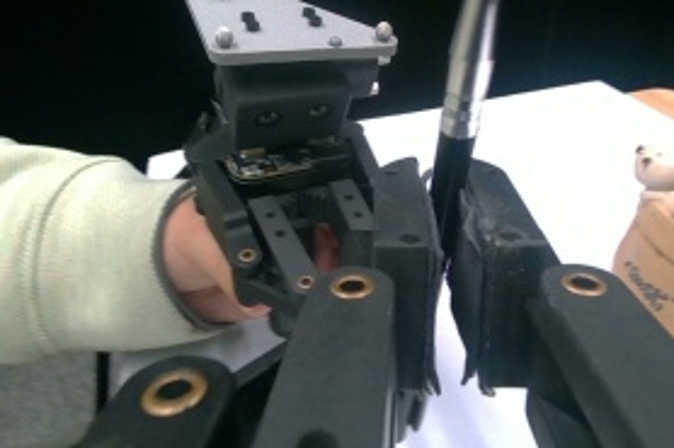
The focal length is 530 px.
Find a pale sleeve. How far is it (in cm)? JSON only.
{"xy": [20, 277], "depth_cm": 24.9}
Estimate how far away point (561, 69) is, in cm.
135.7
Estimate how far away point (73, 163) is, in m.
0.276
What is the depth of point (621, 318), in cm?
6.5
